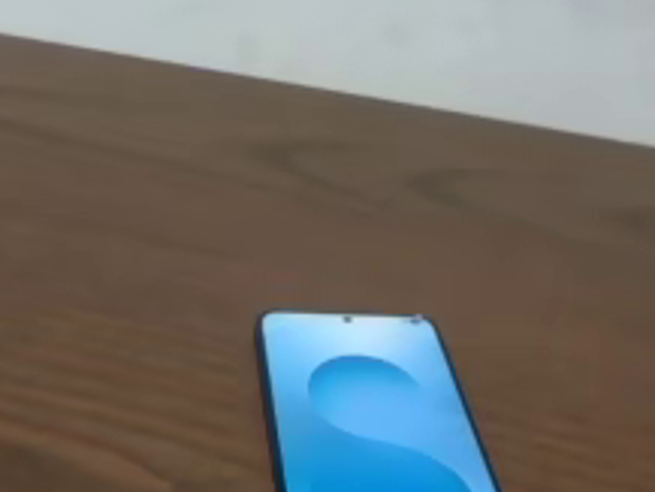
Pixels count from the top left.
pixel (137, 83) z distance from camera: 0.582 m.
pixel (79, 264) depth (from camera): 0.417 m.
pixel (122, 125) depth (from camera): 0.532 m.
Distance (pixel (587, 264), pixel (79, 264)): 0.244 m.
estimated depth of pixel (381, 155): 0.555 m.
